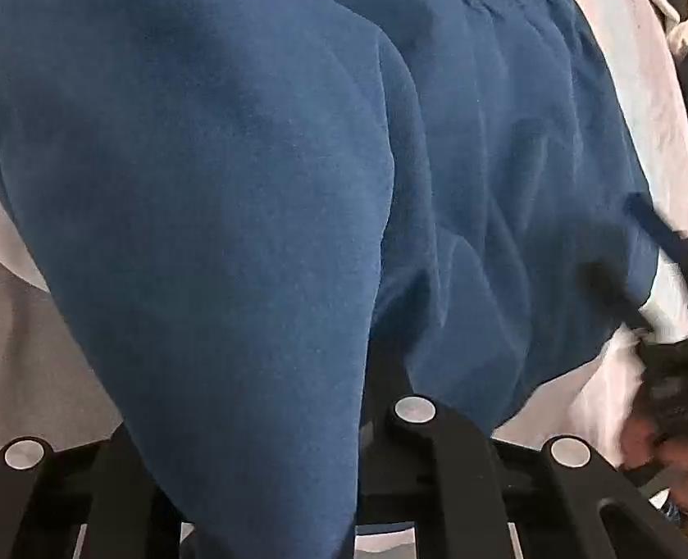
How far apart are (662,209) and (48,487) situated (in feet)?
2.23

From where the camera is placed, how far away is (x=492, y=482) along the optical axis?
68 millimetres

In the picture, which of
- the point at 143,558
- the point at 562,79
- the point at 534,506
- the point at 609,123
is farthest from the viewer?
the point at 609,123

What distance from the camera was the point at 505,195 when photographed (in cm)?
27.1

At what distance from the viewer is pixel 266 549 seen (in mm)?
63

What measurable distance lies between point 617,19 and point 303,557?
65.2 centimetres

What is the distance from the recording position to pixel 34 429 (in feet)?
0.49

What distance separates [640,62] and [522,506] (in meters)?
0.68

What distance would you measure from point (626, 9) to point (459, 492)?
69.8 centimetres

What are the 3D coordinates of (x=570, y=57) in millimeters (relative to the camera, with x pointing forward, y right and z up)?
(321, 172, 156)

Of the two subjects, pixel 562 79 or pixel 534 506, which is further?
pixel 562 79

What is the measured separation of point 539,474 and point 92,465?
7.2 centimetres

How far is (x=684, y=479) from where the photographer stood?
264 mm

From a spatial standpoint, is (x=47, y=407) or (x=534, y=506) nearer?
(x=534, y=506)

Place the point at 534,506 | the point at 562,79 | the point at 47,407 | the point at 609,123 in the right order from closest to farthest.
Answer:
the point at 534,506
the point at 47,407
the point at 562,79
the point at 609,123

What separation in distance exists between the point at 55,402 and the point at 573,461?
16.0 cm

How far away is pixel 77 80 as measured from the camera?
57 millimetres

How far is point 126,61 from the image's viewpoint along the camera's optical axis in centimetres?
5.7

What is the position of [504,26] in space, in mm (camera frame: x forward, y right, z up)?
(275, 104, 152)

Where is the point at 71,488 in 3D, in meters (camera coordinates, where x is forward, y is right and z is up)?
(0.066, -0.041, -0.034)

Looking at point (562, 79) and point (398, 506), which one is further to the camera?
point (562, 79)

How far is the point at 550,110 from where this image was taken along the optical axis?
27.9 centimetres

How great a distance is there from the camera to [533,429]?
317mm
